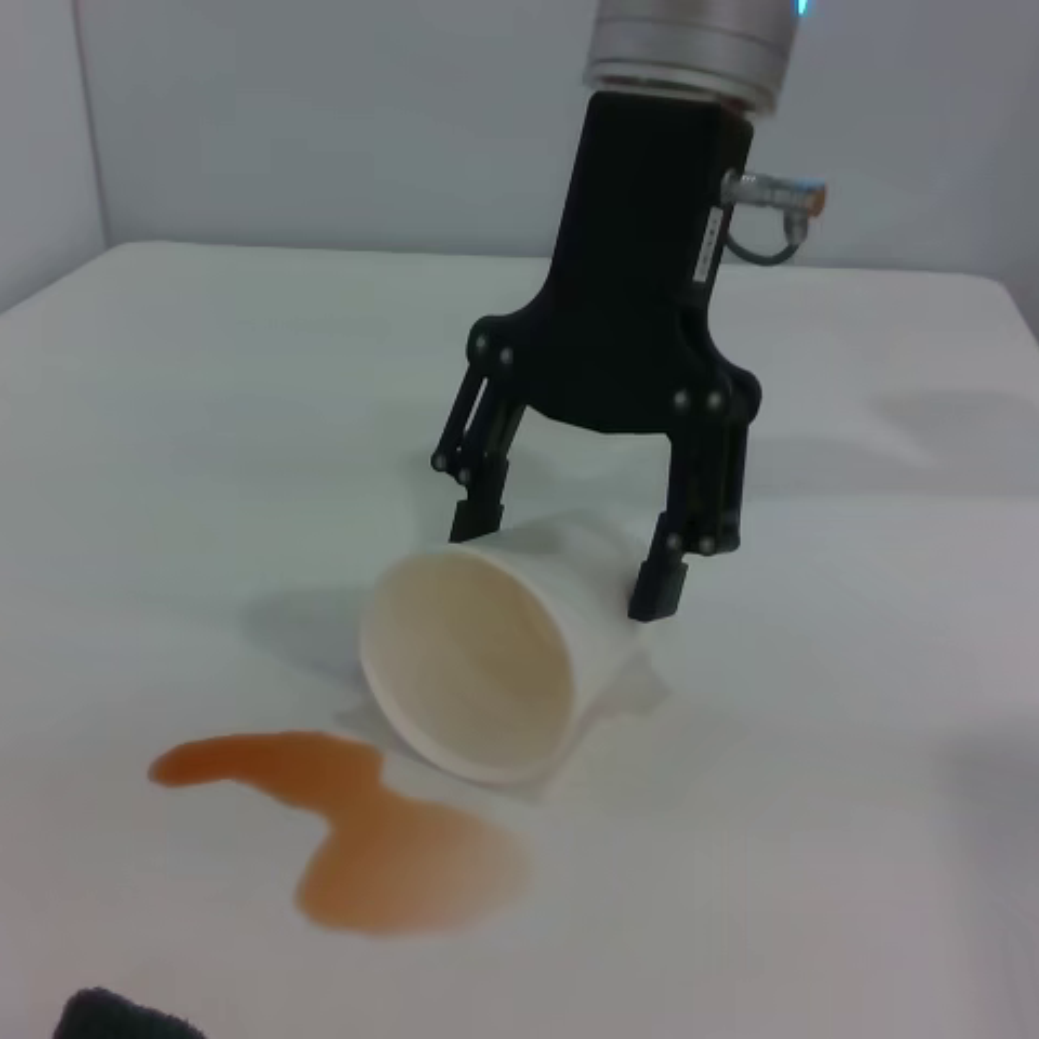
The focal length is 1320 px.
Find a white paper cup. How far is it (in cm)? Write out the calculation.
Location: (496, 639)
Endpoints: (372, 693), (636, 623)
Apparent span = sqrt((636 - 372)^2 + (693 - 623)^2) = 273 px
Actual span: about 8.6 cm
Distance from the camera = focal length * actual span / apparent span = 1320 * 8.6 / 273 = 41.6 cm
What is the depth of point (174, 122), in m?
0.903
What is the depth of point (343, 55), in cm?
85.3
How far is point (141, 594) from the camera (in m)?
0.494
